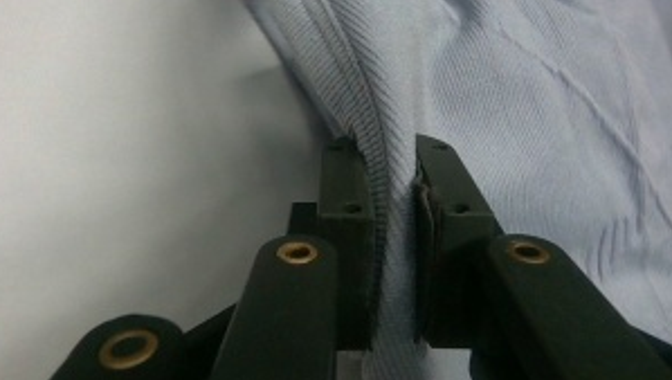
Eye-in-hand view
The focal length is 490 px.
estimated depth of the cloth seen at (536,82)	0.196 metres
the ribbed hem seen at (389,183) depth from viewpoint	0.100 metres
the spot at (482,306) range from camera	0.079 metres
